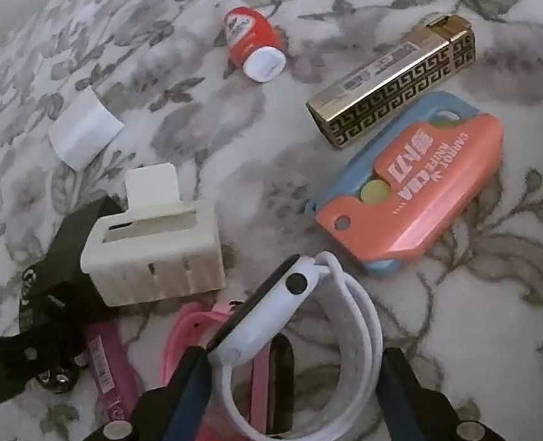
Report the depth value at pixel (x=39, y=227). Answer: Roughly 0.23 meters.
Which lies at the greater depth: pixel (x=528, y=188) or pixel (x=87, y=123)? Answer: Pixel (x=87, y=123).
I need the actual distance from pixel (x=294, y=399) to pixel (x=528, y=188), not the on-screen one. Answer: Roughly 0.12 meters.
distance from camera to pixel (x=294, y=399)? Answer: Roughly 0.13 meters.
